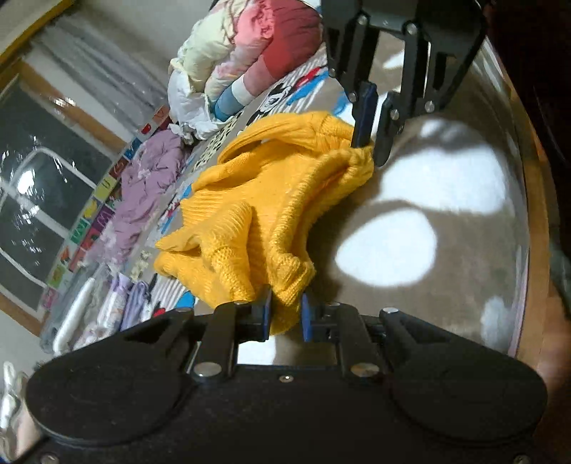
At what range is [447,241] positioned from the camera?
128 mm

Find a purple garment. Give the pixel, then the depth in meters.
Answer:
[150, 186], 1.399 meters

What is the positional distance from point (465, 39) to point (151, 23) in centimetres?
215.6

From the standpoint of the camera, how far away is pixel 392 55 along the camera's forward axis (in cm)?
29.2

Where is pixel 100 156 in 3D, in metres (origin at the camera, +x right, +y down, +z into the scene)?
(-1.339, -0.520, 1.510)

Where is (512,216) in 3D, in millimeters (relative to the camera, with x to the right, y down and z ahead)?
(120, -6, 103)

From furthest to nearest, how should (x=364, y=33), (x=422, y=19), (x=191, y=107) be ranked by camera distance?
(x=191, y=107) > (x=364, y=33) > (x=422, y=19)

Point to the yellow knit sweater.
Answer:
(264, 211)

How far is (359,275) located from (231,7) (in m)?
0.973

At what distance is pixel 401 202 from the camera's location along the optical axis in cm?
16.7

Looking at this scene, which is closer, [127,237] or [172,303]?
[172,303]

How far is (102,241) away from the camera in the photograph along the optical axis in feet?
4.511

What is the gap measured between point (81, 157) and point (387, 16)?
200.7 centimetres

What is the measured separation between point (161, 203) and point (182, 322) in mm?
1309

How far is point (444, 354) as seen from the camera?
56 millimetres

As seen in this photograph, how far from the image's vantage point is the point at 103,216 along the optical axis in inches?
57.87

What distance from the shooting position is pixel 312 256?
0.654 ft

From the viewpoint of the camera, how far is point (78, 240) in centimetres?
135.4

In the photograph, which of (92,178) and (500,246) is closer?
(500,246)
